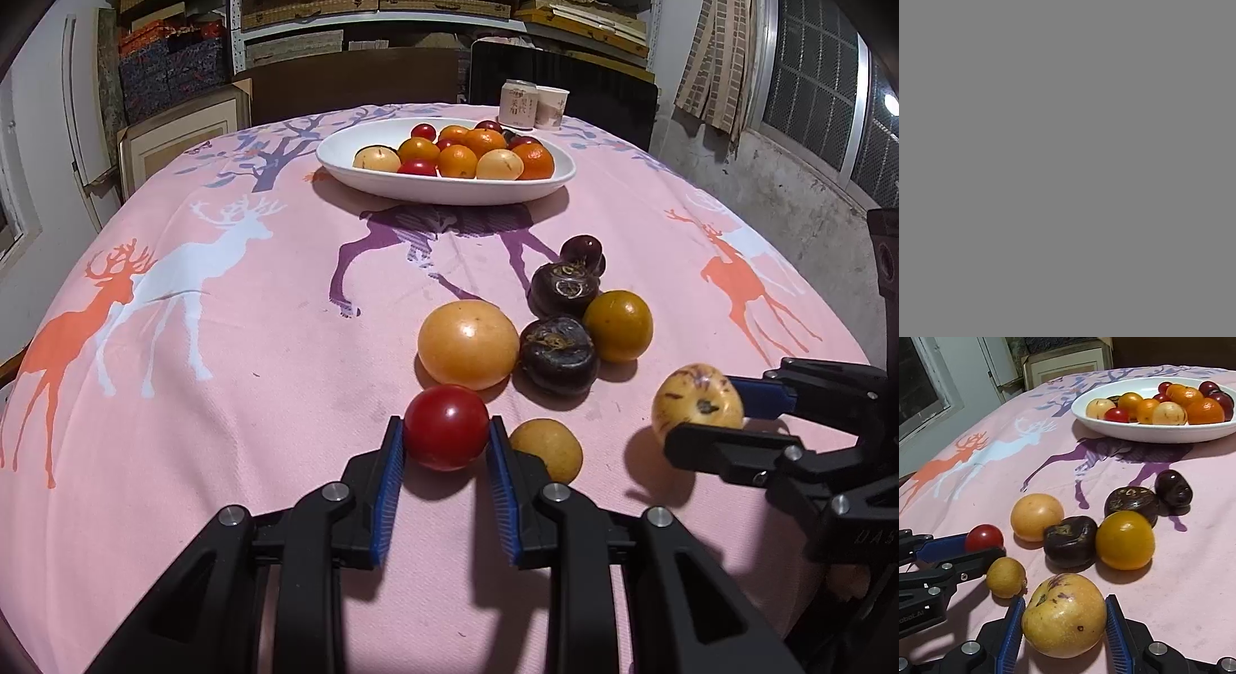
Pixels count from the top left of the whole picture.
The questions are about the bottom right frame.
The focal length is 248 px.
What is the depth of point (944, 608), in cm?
11.3
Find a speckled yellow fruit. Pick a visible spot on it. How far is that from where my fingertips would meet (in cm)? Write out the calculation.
Where the fingertips would meet: pixel (1068, 607), depth: about 12.9 cm
Speckled yellow fruit: pixel (1064, 621), depth: about 9.7 cm
Forward = object depth - fingertip depth = 9.7 - 12.9 = -3.2 cm
Right of the fingertips: about -0.2 cm
Down from the fingertips: about -0.3 cm
Straight-line distance = sqrt(forward^2 + right^2 + down^2) = sqrt((-3.2)^2 + (-0.2)^2 + (-0.3)^2) = 3.2 cm
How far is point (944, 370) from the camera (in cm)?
107.3
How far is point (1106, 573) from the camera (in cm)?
16.1
